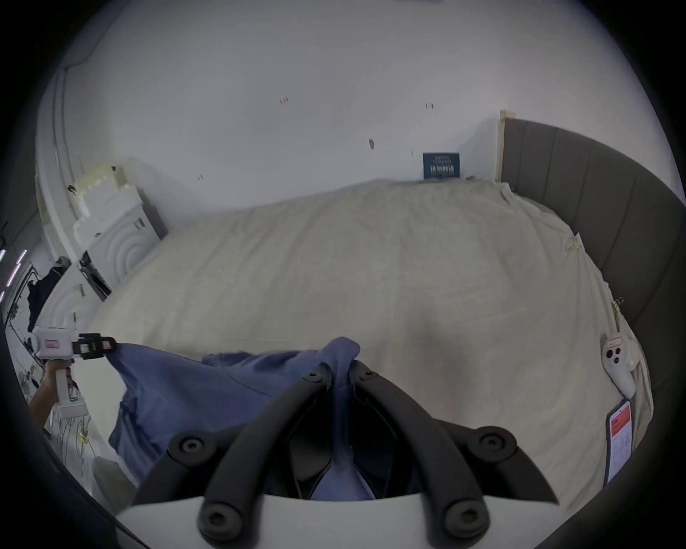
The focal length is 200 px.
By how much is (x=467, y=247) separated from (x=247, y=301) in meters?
0.497

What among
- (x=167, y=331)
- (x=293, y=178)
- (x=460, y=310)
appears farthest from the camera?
(x=293, y=178)

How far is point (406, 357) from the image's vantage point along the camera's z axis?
0.263m

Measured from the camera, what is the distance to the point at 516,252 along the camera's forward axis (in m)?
0.339

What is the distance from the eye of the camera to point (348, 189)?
0.838 metres

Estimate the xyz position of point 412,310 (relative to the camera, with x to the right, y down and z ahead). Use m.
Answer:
(0.112, 0.058, 0.315)

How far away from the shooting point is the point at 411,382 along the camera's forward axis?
235 mm

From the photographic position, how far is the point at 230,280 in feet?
1.575

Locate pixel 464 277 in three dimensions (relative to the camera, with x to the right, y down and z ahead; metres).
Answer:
(0.224, 0.005, 0.335)

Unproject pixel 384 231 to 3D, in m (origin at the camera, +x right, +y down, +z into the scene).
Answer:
(0.105, -0.112, 0.504)

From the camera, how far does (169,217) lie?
3.718ft

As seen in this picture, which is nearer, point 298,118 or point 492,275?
point 492,275

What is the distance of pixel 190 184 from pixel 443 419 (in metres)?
1.524

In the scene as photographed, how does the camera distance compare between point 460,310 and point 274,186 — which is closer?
point 460,310

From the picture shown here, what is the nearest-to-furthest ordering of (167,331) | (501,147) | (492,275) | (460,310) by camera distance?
(460,310)
(492,275)
(167,331)
(501,147)

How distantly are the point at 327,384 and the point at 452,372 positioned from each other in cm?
23.0

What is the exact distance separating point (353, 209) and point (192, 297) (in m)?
0.562

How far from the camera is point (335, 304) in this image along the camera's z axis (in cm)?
36.0

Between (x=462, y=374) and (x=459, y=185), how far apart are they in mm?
737

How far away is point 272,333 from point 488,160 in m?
1.117

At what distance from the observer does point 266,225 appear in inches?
27.84

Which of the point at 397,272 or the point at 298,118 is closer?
the point at 397,272

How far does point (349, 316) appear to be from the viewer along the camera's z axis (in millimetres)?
334
